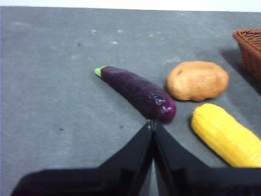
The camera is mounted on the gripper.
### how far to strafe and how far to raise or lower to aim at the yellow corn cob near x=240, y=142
Right by 3.6 in / down by 2.5 in.

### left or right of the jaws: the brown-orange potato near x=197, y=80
Right.

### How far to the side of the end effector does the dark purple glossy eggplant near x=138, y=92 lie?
Left by 0.8 in.

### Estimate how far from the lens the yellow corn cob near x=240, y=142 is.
8.8 in.

